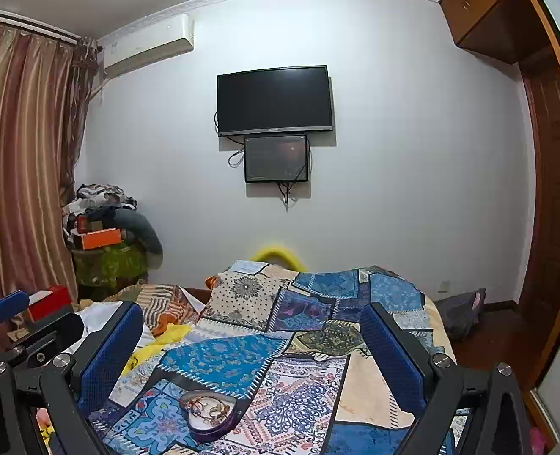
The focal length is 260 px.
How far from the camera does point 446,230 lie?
153.2 centimetres

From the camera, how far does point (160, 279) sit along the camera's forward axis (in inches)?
75.07

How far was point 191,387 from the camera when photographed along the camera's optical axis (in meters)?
0.417

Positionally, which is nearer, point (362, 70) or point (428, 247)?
point (362, 70)

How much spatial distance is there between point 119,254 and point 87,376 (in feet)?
5.850

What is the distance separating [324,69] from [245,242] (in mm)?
1262

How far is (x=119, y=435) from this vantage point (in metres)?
0.267

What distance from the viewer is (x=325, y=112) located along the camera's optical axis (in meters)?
1.473

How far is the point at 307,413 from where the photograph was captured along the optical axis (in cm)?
32.9

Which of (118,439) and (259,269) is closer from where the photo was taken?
(118,439)

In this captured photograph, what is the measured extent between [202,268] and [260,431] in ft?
5.362

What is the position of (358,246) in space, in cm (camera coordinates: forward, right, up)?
(165.1, 51.6, -12.0)

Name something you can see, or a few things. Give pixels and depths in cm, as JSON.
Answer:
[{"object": "dark television", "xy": [274, 98], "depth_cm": 149.7}]

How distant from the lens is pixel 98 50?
1576 mm

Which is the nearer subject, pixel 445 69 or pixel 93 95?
pixel 445 69

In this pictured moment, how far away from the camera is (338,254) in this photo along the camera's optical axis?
5.511 ft

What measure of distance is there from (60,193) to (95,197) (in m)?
0.476

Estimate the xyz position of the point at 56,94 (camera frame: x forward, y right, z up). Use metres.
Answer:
(1.326, -1.776, 1.129)
